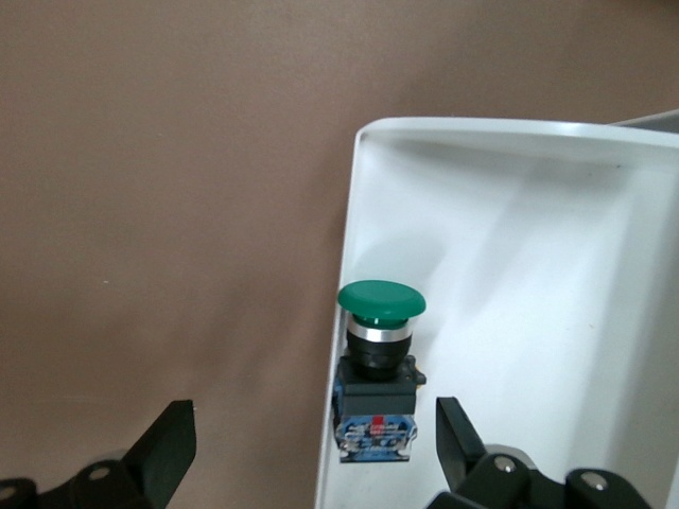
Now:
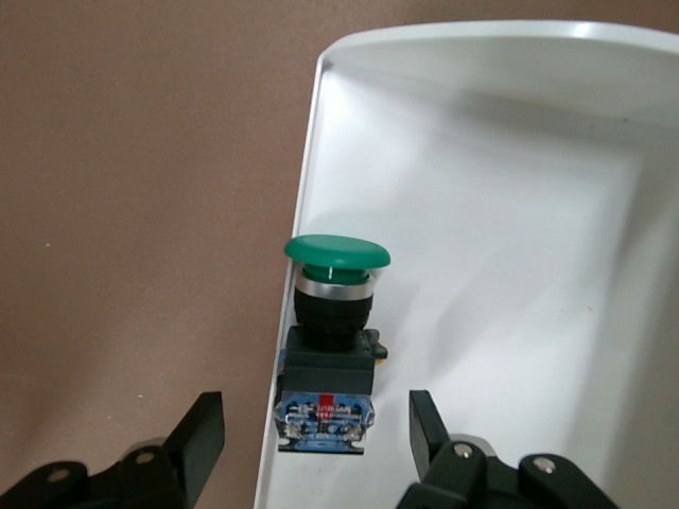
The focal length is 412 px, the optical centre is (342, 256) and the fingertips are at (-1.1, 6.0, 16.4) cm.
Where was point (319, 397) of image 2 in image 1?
[372, 419]
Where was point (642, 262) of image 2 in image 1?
[635, 284]
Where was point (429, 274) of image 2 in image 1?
[453, 302]
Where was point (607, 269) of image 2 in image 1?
[605, 293]
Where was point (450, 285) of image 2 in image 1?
[471, 310]
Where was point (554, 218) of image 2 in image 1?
[557, 250]
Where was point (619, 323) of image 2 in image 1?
[615, 335]
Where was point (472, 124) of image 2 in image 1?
[487, 179]
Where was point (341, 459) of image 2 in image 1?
[391, 466]
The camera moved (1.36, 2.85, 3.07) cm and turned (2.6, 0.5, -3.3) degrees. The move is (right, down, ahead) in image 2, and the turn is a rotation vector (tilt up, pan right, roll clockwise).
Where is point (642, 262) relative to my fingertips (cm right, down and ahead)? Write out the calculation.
In image 1: (635, 284)
Lens distortion: small
Without the rotation = (635, 284) rotated by (-2.6, -0.5, 3.3) degrees = (628, 319)
Disparity in y = 319 - 262 = 57 px
Pixels from centre = 319 - 256 = 63 px
Depth = (focal length * move down - pixels from centre * move ahead) / disparity = (412 * 2.85 - 63 * 3.07) / 57 = (1174.2 - 193.41) / 57 = 980.79 / 57 = 17.2 cm
Right of the camera ≈ 12.7 cm
Down from the camera ≈ 0.3 cm
From the fingertips = (right, down, depth) - fingertips = (12.7, 0.3, 17.2) - (-1.1, 6.0, 16.4) = (13.8, -5.7, 0.8) cm
Between the fingers? no
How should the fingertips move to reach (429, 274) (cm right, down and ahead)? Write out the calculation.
In image 1: (453, 302)
Lens distortion: small
Without the rotation = (453, 302) rotated by (-2.6, -0.5, 3.3) degrees = (446, 327)
Disparity in y = 327 - 274 = 53 px
Pixels from centre = 327 - 256 = 71 px
Depth = (focal length * move down - pixels from centre * move ahead) / disparity = (412 * 2.85 - 71 * 3.07) / 53 = (1174.2 - 217.97) / 53 = 956.23 / 53 = 18.0 cm
Right of the camera = (x - centre x) * depth / focal length = (429 - 342) * 18.0 / 412 = 3.8 cm
Down from the camera = (y - centre y) * depth / focal length = (274 - 256) * 18.0 / 412 = 0.8 cm
From the fingertips = (right, down, depth) - fingertips = (3.8, 0.8, 18.0) - (-1.1, 6.0, 16.4) = (4.9, -5.2, 1.6) cm
Between the fingers? no
